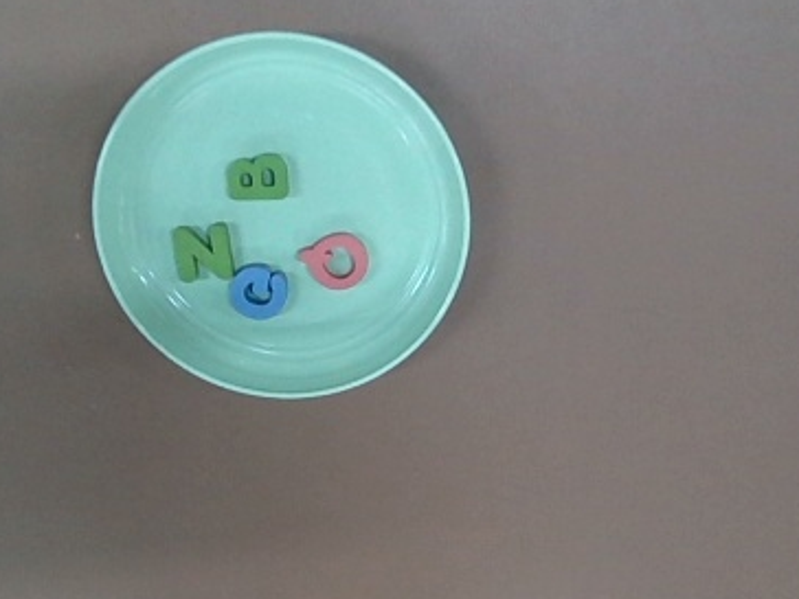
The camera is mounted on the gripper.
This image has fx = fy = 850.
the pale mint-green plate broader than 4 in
yes
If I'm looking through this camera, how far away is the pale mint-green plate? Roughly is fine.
18 in
